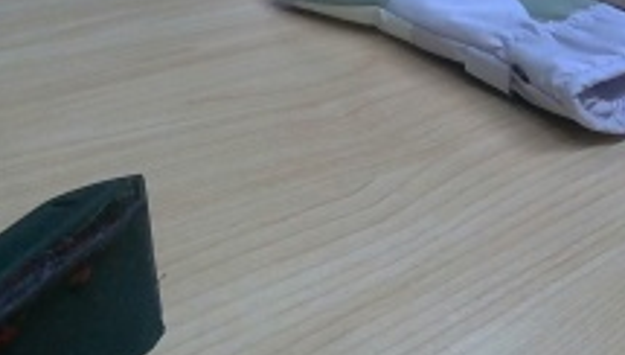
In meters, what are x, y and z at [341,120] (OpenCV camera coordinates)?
(0.013, -0.024, 0.273)

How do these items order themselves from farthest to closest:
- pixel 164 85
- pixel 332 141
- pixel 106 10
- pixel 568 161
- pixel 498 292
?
pixel 106 10, pixel 164 85, pixel 332 141, pixel 568 161, pixel 498 292

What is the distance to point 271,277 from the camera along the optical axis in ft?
0.631

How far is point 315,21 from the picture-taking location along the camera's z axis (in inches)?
14.72

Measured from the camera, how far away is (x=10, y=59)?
13.19 inches

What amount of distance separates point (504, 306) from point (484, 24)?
150 mm

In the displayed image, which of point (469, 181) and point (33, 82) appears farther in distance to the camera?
point (33, 82)

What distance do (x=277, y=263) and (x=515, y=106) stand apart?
144 millimetres

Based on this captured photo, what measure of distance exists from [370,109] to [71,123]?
0.125m

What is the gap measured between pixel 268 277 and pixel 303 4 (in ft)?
0.735

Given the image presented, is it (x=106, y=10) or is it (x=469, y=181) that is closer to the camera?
(x=469, y=181)

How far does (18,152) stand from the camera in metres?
0.258

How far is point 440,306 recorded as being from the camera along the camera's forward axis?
17.8 centimetres

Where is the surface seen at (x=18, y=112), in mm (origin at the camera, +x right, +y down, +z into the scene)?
(-122, -28, 287)

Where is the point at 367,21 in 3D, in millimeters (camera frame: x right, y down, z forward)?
(31, -85, 347)

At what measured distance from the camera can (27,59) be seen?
335 mm

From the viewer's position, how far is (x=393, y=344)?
168 mm

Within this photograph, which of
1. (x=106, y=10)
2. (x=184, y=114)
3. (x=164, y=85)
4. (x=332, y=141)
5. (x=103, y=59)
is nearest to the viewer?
(x=332, y=141)

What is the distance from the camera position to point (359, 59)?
12.84 inches

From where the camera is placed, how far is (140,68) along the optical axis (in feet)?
1.062

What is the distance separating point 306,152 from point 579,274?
0.374ft

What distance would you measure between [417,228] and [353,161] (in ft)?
0.154
